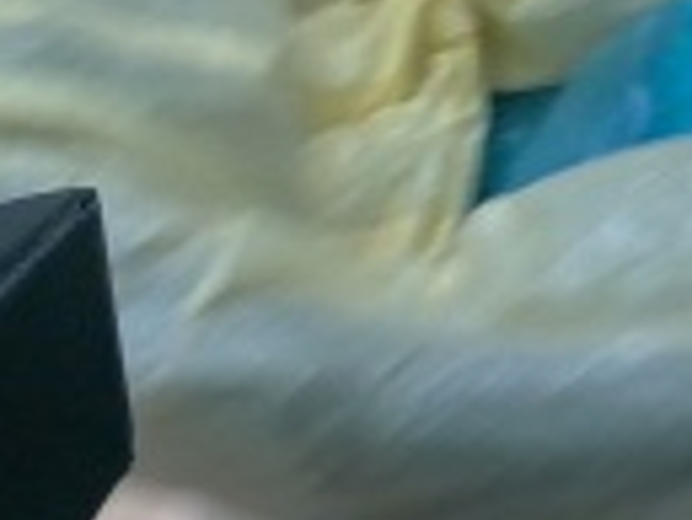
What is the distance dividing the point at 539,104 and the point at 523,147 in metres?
0.01

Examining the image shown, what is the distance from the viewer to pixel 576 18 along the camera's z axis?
0.28 metres

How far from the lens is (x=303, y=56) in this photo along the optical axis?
11.19 inches

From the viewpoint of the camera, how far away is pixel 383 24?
29.0 cm

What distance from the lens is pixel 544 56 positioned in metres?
0.29

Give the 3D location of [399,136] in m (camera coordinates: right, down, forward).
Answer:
(0.014, -0.029, 0.280)

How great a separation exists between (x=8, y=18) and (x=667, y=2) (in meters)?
0.15

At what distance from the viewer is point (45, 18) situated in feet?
0.73

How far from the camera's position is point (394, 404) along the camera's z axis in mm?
168

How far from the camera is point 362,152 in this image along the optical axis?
0.922 feet

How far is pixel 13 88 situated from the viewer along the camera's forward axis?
0.669ft

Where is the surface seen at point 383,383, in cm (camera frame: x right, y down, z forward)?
(0.6, 1.8, 16.9)

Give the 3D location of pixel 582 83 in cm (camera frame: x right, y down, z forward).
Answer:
(5.8, -4.3, 27.9)

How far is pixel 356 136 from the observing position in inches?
11.16
